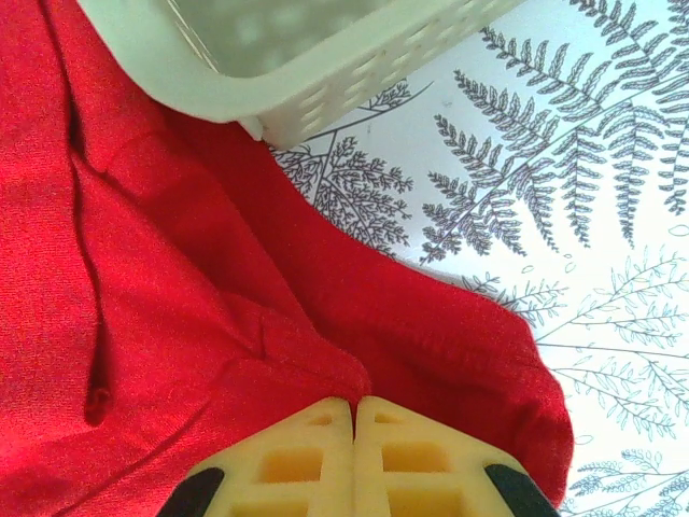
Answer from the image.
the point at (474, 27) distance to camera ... 6 inches
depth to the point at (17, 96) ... 5 inches
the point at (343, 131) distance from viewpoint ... 6 inches
